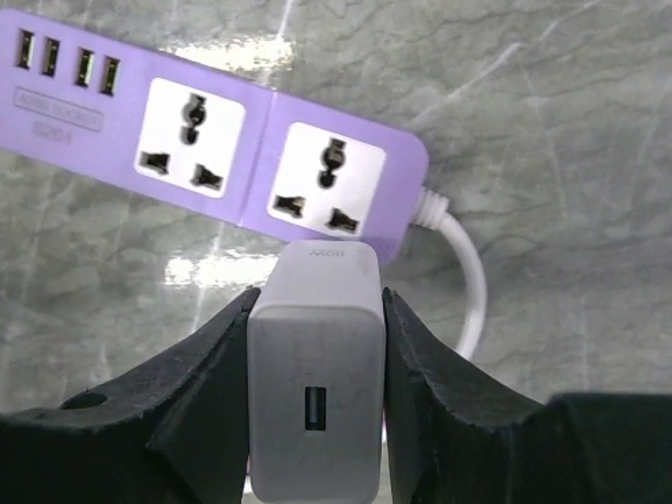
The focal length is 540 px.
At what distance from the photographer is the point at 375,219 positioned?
18.4cm

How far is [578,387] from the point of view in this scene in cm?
22.3

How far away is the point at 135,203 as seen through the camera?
223mm

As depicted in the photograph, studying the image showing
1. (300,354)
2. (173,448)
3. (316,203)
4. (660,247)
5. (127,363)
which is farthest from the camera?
(127,363)

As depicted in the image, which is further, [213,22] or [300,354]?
[213,22]

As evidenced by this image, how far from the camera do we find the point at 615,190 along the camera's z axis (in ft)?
0.661

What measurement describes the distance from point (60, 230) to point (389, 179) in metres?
0.146

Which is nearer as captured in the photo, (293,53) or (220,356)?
(220,356)

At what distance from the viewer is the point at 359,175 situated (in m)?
0.180

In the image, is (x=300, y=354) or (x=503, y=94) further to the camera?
(x=503, y=94)

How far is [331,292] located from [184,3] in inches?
5.52

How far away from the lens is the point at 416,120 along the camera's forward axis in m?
0.202

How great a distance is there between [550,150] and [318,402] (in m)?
0.136

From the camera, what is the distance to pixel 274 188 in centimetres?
18.4

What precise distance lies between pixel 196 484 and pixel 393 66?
0.533 ft

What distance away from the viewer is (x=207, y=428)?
0.088 m

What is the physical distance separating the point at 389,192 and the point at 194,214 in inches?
3.40

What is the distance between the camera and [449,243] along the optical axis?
0.213m

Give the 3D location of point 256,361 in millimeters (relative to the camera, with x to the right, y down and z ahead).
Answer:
(-18, 24, 120)

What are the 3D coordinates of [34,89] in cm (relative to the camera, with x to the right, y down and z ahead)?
(-10.6, -5.7, 18.6)

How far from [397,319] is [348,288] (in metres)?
0.015

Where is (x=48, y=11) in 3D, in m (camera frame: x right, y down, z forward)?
(-0.113, -0.095, 0.207)

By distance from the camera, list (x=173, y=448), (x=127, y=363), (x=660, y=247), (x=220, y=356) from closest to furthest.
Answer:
(x=173, y=448) < (x=220, y=356) < (x=660, y=247) < (x=127, y=363)
